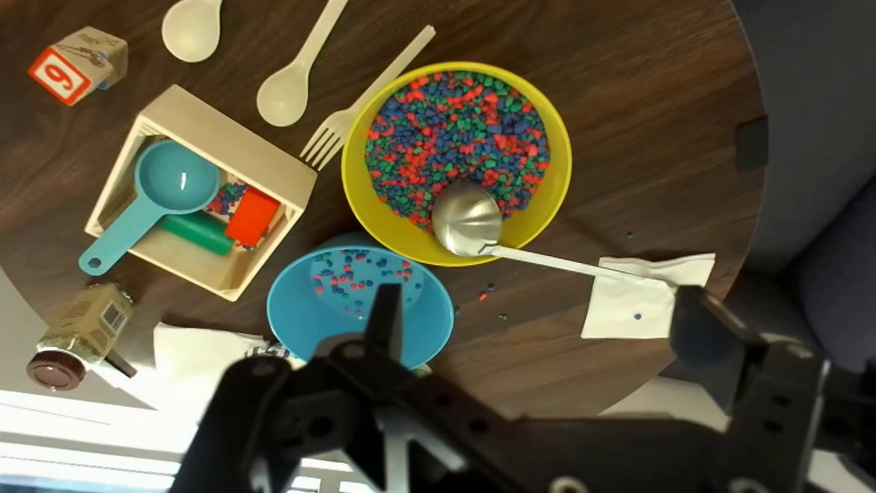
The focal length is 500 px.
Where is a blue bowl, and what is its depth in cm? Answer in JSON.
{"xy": [317, 309], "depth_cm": 52.7}
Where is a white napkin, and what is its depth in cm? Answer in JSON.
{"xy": [631, 309], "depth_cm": 55.7}
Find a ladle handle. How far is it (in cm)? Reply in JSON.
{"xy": [503, 252], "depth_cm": 41.9}
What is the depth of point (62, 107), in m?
0.41
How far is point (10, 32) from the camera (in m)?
0.37
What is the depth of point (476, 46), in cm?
38.5
